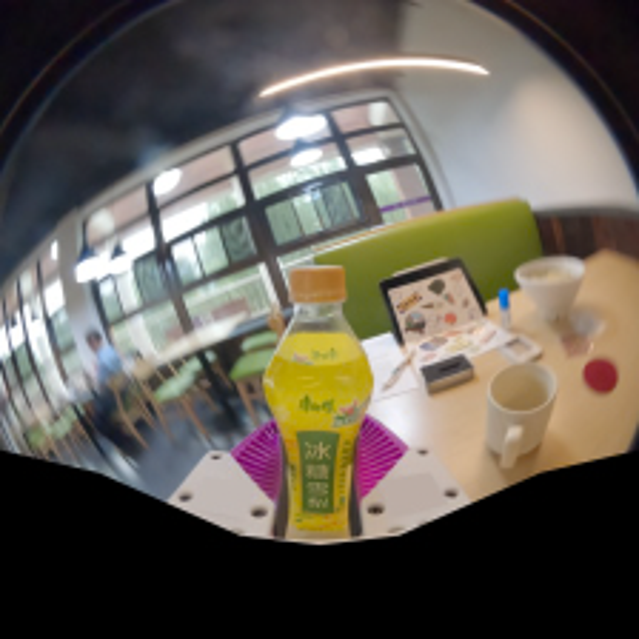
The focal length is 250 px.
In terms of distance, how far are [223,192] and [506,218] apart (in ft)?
10.000

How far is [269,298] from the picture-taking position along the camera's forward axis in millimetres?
3093

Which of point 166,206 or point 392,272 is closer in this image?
point 392,272

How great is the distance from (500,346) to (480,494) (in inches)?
12.69

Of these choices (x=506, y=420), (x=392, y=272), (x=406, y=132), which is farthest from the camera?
(x=406, y=132)

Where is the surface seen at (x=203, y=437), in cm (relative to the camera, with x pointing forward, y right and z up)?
(175.0, -98.4, -100.6)

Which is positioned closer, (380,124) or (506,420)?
(506,420)

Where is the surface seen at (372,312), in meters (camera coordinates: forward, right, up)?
(1.213, 0.252, 0.028)

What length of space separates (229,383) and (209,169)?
8.960 ft

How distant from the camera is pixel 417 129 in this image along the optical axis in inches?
90.39

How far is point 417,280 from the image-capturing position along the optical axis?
62.2 centimetres

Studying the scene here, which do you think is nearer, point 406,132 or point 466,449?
point 466,449

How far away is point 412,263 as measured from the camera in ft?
3.744

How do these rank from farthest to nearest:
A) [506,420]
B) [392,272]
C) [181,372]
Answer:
[181,372] > [392,272] > [506,420]

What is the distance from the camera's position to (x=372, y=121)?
2541mm

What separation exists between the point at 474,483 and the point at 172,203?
369.9 centimetres

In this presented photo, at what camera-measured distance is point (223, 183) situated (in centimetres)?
270.4

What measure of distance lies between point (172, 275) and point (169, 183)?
1312 millimetres

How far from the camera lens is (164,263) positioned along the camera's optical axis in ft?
8.994

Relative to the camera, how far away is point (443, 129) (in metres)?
1.791

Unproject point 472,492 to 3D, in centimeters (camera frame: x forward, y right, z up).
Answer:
(16.0, 14.8, -17.1)

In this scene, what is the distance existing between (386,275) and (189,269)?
2.672 metres

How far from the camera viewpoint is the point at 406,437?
0.944 feet
